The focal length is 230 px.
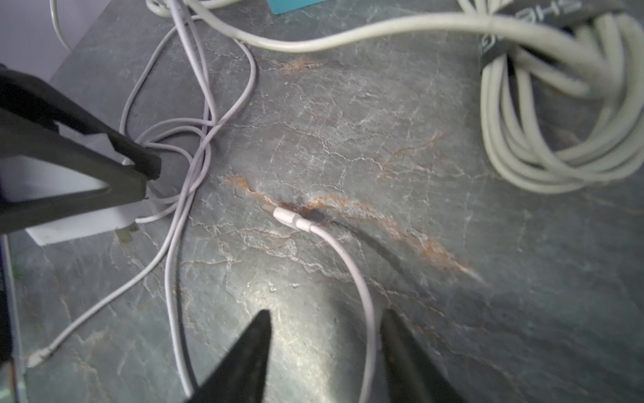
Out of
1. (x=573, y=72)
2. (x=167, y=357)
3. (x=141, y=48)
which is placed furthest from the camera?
(x=141, y=48)

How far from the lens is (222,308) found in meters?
0.15

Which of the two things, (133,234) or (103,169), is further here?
(133,234)

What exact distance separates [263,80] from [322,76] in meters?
0.05

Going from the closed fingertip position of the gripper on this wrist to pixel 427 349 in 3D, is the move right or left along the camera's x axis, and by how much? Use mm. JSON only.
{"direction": "right", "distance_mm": 49}

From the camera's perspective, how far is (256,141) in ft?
0.57

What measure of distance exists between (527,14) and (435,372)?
0.477 ft

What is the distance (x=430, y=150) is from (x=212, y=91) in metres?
0.19

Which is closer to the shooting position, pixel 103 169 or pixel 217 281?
pixel 103 169

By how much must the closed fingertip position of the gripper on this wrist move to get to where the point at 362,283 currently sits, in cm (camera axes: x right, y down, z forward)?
(2.1, -0.9, 2.4)

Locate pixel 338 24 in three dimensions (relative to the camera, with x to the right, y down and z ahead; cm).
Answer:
(1.4, -12.6, 17.5)

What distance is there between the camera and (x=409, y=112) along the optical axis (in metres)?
0.14

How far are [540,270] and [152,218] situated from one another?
25.6 cm

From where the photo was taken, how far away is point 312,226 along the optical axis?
134 millimetres

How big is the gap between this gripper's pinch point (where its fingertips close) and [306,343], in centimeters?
3.8

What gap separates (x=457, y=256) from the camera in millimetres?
109

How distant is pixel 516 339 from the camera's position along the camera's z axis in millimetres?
95

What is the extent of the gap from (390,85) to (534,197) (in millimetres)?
96

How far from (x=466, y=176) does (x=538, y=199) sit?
3.0 centimetres

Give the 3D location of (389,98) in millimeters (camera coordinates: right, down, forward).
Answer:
(43, -59, 144)

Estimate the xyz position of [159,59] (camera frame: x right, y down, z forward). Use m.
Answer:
(-0.187, -0.149, 0.260)

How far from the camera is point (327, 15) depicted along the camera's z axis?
182 mm

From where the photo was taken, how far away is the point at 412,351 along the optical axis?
73mm

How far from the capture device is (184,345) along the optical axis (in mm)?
149

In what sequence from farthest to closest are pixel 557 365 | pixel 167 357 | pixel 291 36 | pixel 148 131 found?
pixel 148 131 > pixel 291 36 > pixel 167 357 > pixel 557 365

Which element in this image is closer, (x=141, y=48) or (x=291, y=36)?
(x=291, y=36)

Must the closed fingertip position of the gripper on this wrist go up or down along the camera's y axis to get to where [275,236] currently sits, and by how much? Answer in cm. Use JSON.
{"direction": "up", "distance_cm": 2.8}
